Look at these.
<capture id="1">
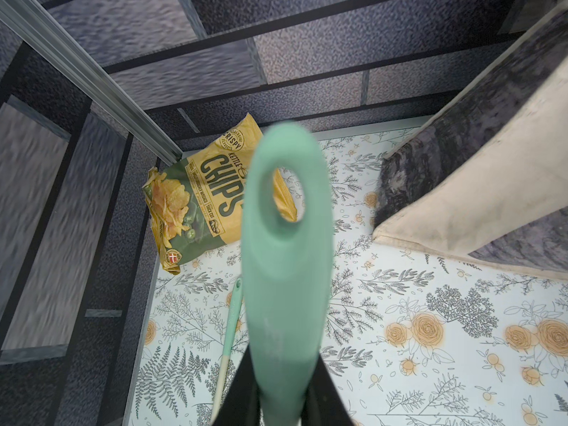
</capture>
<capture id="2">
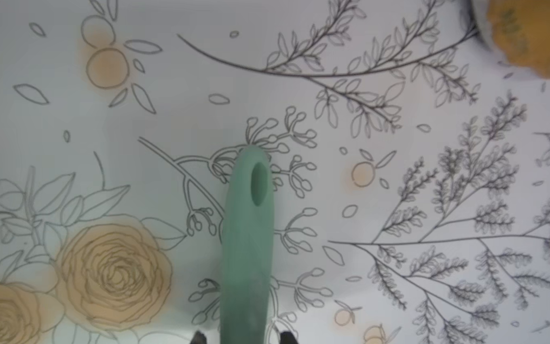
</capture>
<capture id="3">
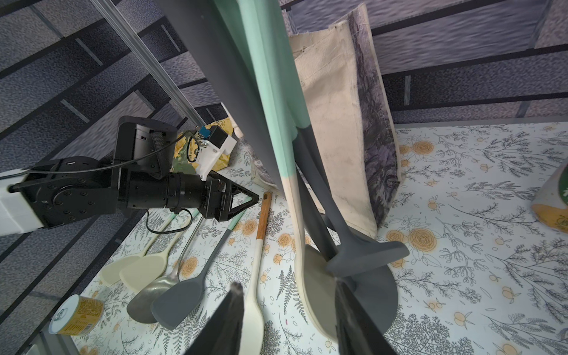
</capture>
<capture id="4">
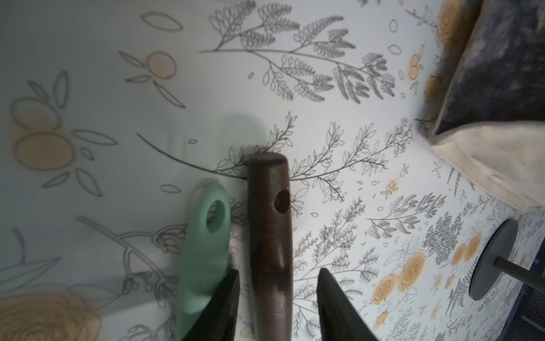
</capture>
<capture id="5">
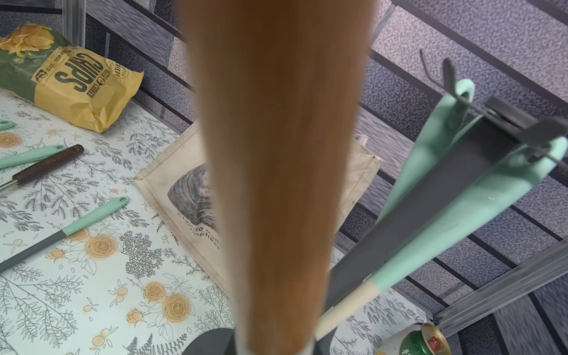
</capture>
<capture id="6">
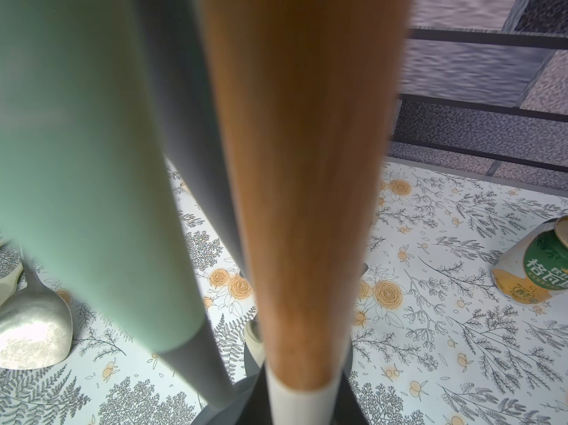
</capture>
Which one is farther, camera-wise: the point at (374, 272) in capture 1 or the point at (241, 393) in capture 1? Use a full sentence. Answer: Of the point at (374, 272) in capture 1 and the point at (241, 393) in capture 1, the one with the larger depth is the point at (374, 272) in capture 1.
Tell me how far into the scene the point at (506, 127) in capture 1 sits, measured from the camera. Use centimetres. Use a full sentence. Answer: The point at (506, 127) in capture 1 lies at roughly 20.3 cm from the camera.
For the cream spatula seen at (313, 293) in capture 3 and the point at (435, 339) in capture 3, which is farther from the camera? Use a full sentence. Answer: Between the cream spatula seen at (313, 293) in capture 3 and the point at (435, 339) in capture 3, the object deeper in the scene is the point at (435, 339) in capture 3.
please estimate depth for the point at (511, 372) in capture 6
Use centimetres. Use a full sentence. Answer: The point at (511, 372) in capture 6 has a depth from the camera of 27.0 cm.
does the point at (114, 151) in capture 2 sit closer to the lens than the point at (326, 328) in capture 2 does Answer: yes
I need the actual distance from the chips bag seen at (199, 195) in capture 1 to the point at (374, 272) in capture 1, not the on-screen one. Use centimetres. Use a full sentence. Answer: A string stretched from the chips bag seen at (199, 195) in capture 1 to the point at (374, 272) in capture 1 would measure 30.5 cm.
